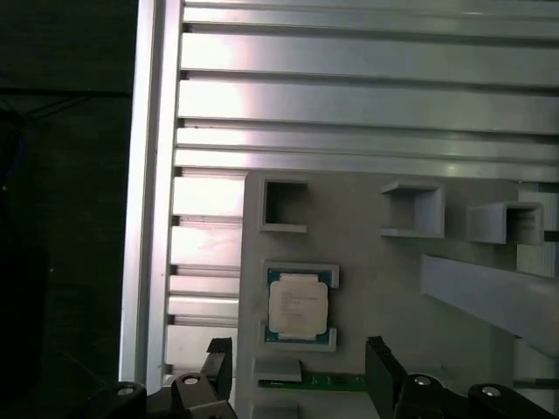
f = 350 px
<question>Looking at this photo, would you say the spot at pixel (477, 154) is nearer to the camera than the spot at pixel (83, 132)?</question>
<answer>Yes.</answer>
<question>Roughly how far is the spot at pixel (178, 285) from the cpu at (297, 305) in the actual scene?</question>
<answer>approx 9.8cm</answer>
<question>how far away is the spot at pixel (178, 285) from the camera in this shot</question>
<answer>About 28.0cm.</answer>
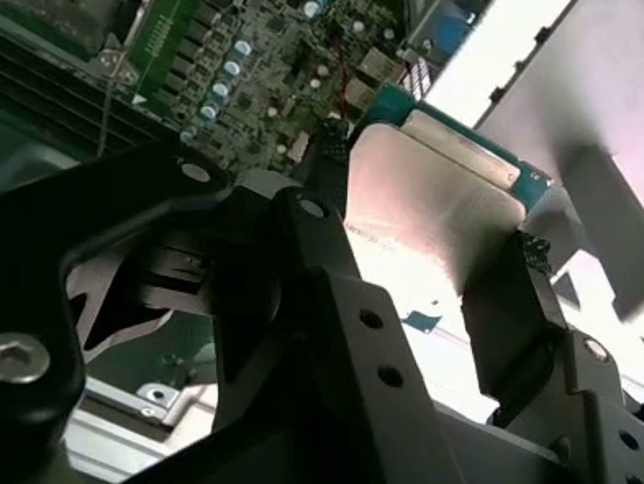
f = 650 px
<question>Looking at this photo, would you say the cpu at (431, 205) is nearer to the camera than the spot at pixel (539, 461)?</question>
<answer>No.</answer>
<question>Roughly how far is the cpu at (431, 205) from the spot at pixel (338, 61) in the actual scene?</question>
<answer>approx 21.3cm</answer>
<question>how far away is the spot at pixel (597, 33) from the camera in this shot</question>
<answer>About 33.7cm.</answer>
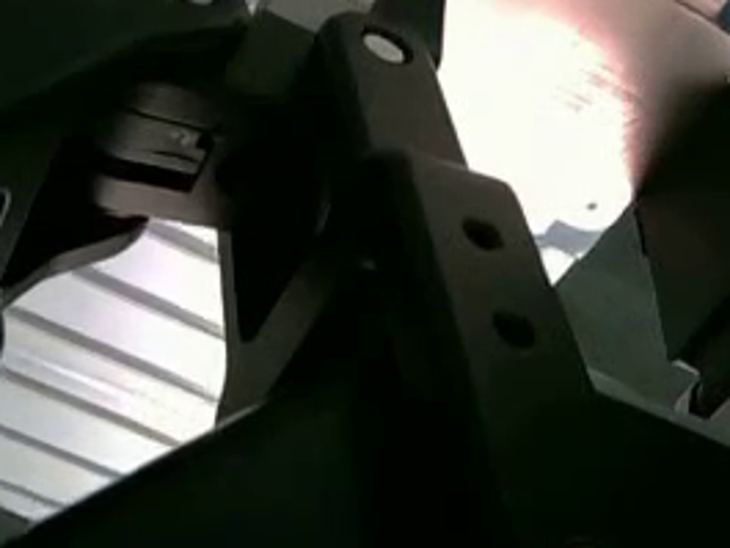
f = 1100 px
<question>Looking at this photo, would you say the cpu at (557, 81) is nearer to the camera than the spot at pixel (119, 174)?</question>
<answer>No.</answer>
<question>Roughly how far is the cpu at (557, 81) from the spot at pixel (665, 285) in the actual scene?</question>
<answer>approx 3.0cm</answer>
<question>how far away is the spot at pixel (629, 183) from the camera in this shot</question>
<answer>About 15.3cm.</answer>
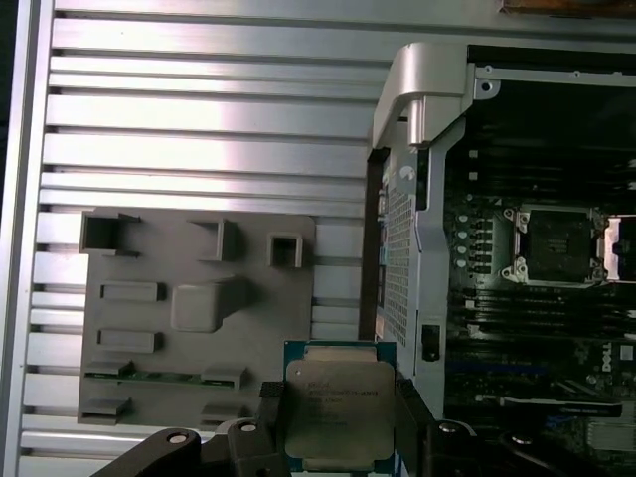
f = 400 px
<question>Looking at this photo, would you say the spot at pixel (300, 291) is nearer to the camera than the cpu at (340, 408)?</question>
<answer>No.</answer>
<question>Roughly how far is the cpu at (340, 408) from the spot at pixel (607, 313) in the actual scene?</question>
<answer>approx 33.2cm</answer>
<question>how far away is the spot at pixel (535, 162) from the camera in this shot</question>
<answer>About 36.6cm.</answer>
